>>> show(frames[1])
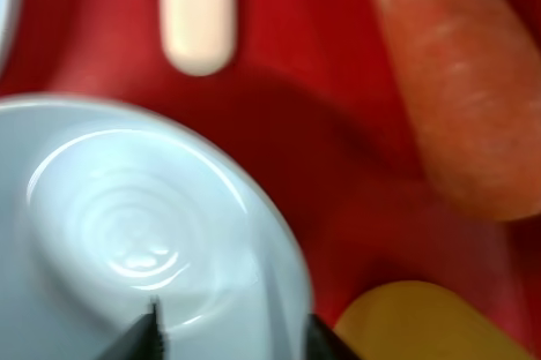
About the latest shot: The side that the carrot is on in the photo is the right.
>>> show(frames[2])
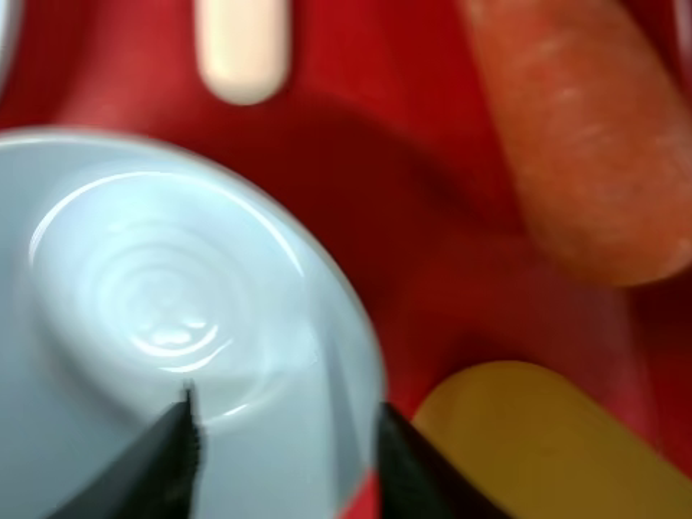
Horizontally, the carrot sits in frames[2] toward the right.
